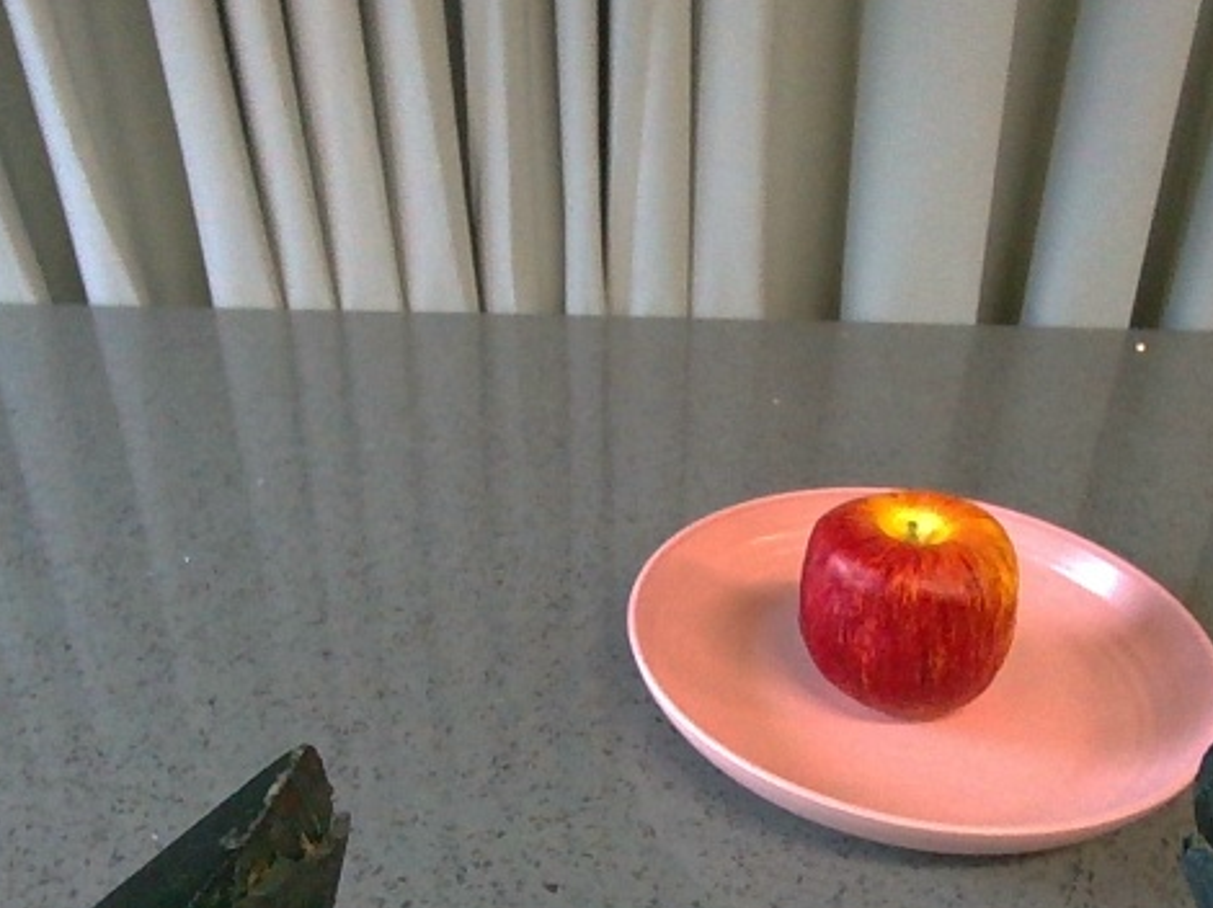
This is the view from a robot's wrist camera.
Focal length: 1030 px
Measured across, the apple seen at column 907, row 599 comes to 66 millimeters.
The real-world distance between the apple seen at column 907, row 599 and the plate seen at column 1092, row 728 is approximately 88 millimeters.
